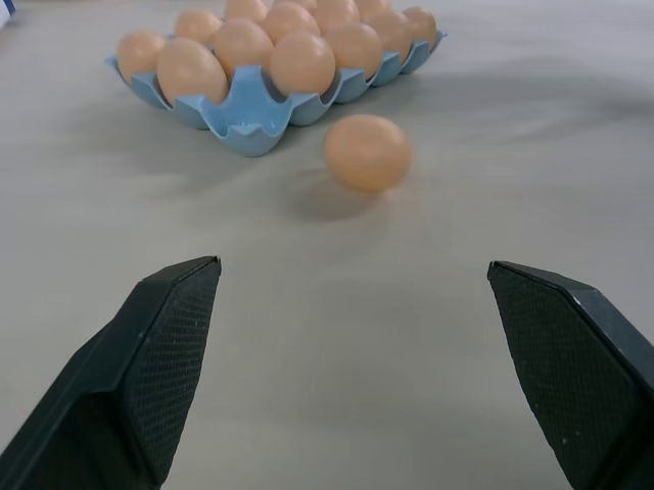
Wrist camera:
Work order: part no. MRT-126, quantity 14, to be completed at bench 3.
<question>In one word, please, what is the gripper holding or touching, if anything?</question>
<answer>Nothing</answer>
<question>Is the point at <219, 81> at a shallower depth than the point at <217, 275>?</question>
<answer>no</answer>
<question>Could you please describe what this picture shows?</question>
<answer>A pale surface holds a blue tray of brown eggs with one more egg lying in front of it, seen between two dark gripper fingers.</answer>
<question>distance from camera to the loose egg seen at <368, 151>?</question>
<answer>about 7.8 inches</answer>
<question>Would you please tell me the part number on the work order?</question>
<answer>MRT-126</answer>
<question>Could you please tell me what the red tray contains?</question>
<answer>The tray is blue; it contains eggs.</answer>
